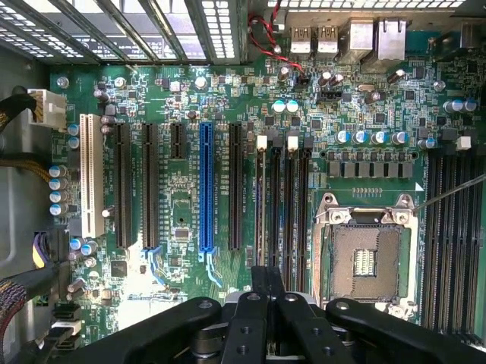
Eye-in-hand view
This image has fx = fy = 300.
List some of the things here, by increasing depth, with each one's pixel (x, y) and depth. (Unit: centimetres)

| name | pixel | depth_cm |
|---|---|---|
| white power connector | [54, 105] | 19.8 |
| silver capacitor | [324, 78] | 20.1 |
| white PCI slot | [91, 139] | 20.2 |
| silver capacitor | [370, 98] | 20.3 |
| silver capacitor | [100, 95] | 20.3 |
| silver capacitor | [399, 138] | 20.6 |
| silver capacitor | [379, 137] | 20.6 |
| silver capacitor | [358, 137] | 20.6 |
| silver capacitor | [452, 106] | 20.7 |
| silver capacitor | [429, 143] | 20.7 |
| black PCIe slot | [149, 131] | 20.8 |
| black PCIe slot | [122, 176] | 20.8 |
| black RAM slot | [178, 139] | 21.0 |
| black PCIe slot | [235, 130] | 21.0 |
| black PCIe slot | [276, 158] | 21.1 |
| black PCIe slot | [288, 161] | 21.2 |
| black PCIe slot | [304, 161] | 21.2 |
| blue PCIe slot | [206, 243] | 21.3 |
| green computer motherboard | [233, 169] | 21.4 |
| silver capacitor | [78, 283] | 21.7 |

